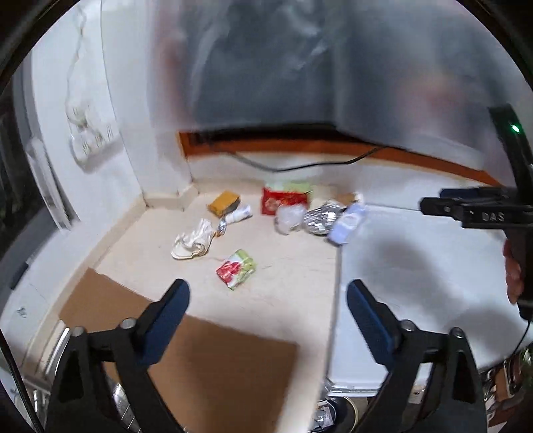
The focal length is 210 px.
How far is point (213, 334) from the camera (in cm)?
25.8
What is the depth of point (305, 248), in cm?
37.3
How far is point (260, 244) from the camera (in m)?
0.39
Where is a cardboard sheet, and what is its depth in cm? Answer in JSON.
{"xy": [221, 379], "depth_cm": 20.7}
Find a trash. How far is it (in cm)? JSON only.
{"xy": [239, 266], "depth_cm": 32.6}
